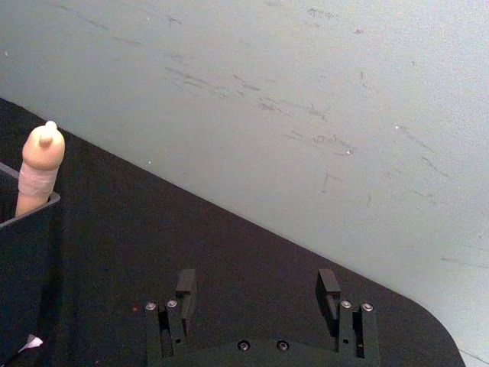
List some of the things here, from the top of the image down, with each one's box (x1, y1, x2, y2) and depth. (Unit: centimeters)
1. beige rubber doll: [15, 121, 65, 216], 14.0 cm
2. black plastic bin: [0, 163, 60, 365], 15.4 cm

